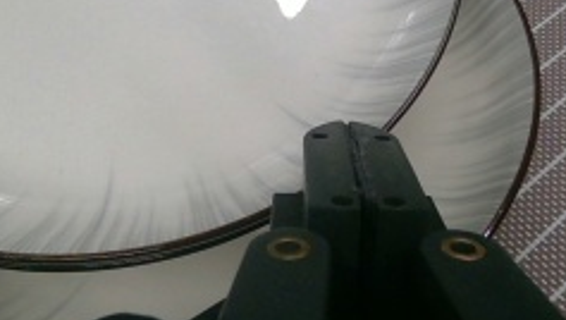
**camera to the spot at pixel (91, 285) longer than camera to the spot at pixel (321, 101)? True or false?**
false

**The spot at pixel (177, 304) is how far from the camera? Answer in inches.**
4.8 inches or so.

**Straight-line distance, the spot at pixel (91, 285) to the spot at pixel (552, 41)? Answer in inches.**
Straight line: 6.4 inches.

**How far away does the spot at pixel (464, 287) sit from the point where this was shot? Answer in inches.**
Somewhere near 2.5 inches.

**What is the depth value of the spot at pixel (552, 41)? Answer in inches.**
6.9 inches, roughly.

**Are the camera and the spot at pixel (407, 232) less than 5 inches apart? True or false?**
true

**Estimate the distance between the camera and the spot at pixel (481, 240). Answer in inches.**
Estimated at 2.9 inches.

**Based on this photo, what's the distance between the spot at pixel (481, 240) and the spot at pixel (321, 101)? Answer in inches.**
It comes to 3.8 inches.

